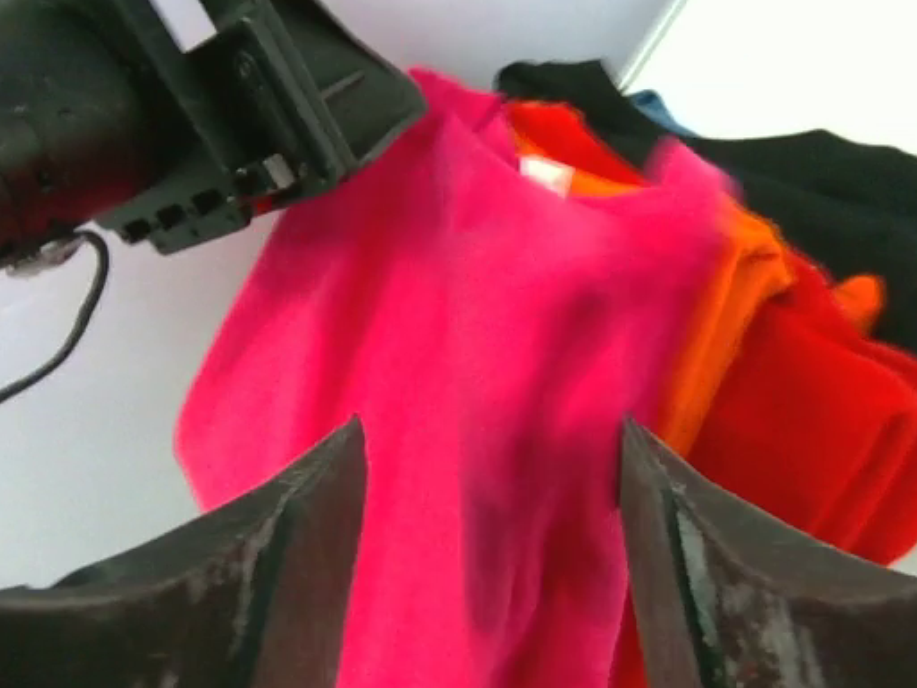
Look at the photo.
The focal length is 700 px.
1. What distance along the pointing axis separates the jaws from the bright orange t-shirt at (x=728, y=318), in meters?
About 0.045 meters, forward only.
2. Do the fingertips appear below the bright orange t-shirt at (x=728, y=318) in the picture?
Yes.
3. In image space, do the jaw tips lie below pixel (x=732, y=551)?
No.
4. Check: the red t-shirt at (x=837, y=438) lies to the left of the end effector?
no
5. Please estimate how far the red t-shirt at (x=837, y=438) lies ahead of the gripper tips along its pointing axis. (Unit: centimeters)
Roughly 1.4 centimeters.
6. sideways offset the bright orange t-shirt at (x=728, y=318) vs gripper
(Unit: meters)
0.062 meters to the right, more or less.
